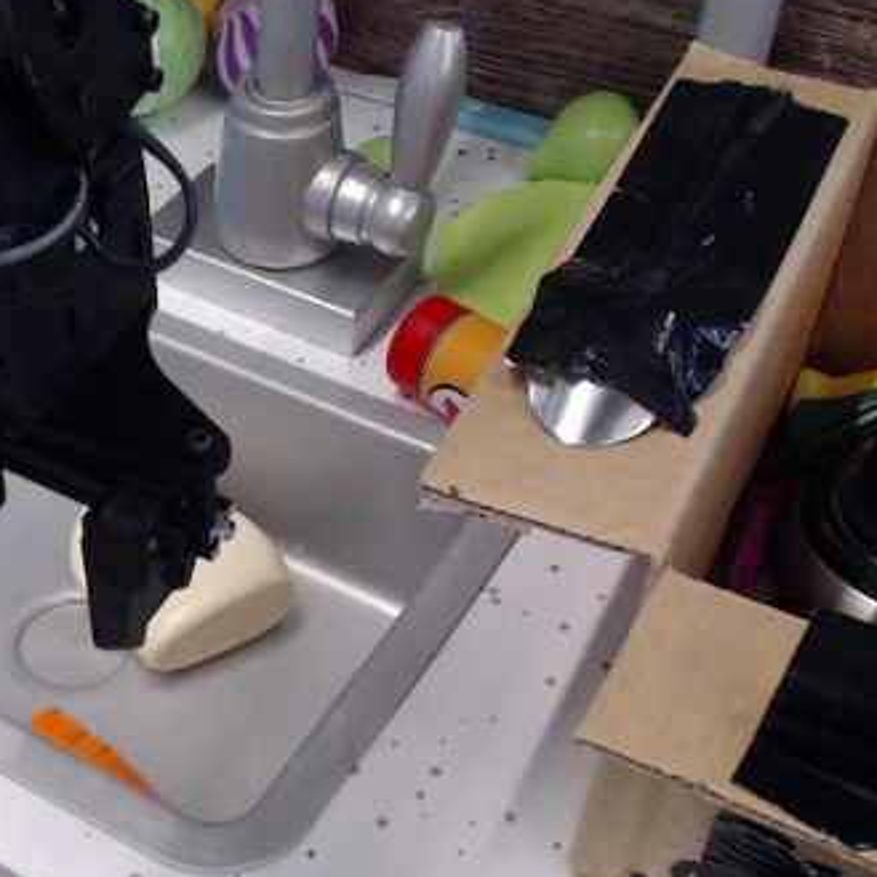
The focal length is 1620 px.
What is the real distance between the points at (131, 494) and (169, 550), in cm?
1.8
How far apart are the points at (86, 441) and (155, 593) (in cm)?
5.8
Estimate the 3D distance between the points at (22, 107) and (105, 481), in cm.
8.7
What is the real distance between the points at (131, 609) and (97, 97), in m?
0.112
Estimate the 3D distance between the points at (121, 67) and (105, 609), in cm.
11.9
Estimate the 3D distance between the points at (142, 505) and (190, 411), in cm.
2.1
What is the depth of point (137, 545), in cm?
32.6
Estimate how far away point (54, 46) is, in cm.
26.2
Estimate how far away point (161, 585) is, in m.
0.366
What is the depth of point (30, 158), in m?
0.282
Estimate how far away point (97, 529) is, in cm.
32.8
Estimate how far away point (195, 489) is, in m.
0.321
